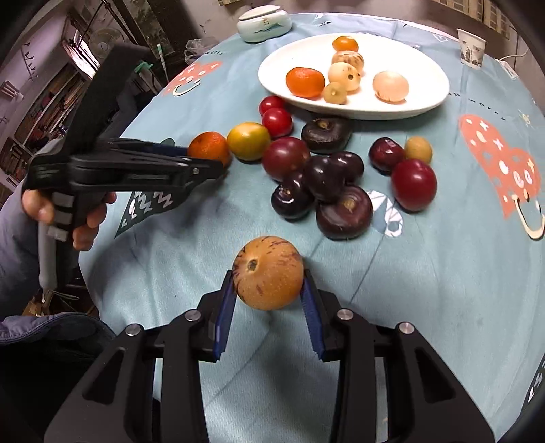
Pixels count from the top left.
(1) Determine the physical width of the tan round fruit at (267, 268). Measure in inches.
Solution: Just about 1.5 inches.
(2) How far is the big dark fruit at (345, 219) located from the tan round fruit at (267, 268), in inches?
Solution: It's about 2.6 inches.
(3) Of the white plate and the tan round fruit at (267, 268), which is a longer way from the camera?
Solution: The white plate, I'd say.
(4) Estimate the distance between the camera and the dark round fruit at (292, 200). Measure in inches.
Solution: It's about 5.7 inches away.
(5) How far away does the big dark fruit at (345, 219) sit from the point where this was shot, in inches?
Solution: It's about 5.3 inches away.
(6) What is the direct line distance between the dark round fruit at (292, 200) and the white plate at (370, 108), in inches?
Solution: It comes to 4.2 inches.
